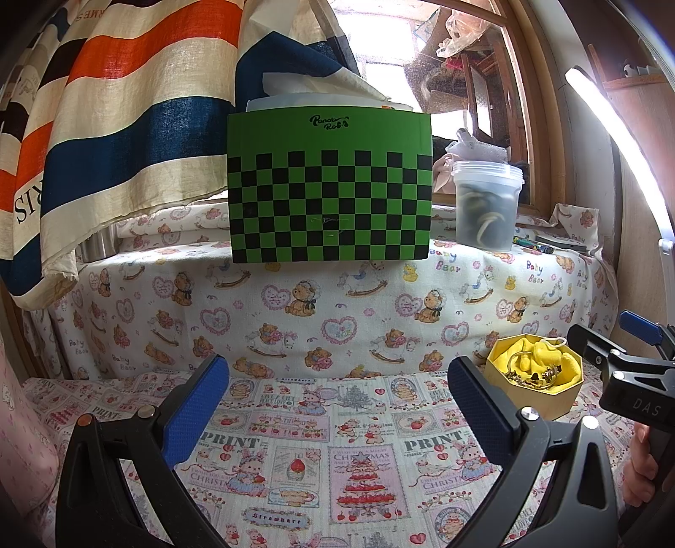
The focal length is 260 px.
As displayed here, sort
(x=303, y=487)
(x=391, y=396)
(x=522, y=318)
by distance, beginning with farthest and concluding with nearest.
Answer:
(x=522, y=318), (x=391, y=396), (x=303, y=487)

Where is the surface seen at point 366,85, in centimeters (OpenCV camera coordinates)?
(2.7, -17.3, 18.1)

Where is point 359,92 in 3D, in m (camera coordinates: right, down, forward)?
(0.020, -0.167, 0.185)

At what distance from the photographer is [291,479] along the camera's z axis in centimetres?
14.8

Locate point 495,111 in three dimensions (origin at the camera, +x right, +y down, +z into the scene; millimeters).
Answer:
(667, -712, 758)

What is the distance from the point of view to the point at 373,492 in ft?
0.453

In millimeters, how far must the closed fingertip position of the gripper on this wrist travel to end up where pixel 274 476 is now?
120

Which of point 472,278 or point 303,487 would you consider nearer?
point 303,487

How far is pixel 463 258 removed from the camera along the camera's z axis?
245 millimetres

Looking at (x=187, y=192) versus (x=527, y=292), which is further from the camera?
(x=527, y=292)

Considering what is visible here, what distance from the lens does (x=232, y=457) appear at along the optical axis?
159 mm

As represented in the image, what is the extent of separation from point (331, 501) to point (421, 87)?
178.3cm

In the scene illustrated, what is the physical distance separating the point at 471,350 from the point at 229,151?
0.331 m

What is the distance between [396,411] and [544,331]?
0.837 ft

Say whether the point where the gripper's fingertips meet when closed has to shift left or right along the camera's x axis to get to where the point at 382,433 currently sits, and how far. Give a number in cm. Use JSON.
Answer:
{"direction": "right", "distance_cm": 4.1}

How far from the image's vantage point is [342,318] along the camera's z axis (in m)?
0.258

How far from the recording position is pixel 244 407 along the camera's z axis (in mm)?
221

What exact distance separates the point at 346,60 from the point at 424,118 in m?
0.103

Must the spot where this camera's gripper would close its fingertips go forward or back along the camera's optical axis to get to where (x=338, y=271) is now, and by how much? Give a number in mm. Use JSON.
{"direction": "forward", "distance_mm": 112}

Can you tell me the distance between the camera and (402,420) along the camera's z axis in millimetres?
211

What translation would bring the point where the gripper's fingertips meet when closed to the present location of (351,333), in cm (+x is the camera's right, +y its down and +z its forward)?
(1.6, 1.9, 13.3)

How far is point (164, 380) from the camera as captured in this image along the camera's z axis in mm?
247

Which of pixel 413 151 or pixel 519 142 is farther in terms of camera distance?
pixel 519 142

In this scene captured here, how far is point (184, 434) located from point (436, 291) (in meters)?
0.247

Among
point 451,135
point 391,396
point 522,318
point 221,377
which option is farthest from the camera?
point 451,135

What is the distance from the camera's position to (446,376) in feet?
0.873

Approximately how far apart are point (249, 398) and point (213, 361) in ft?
0.537
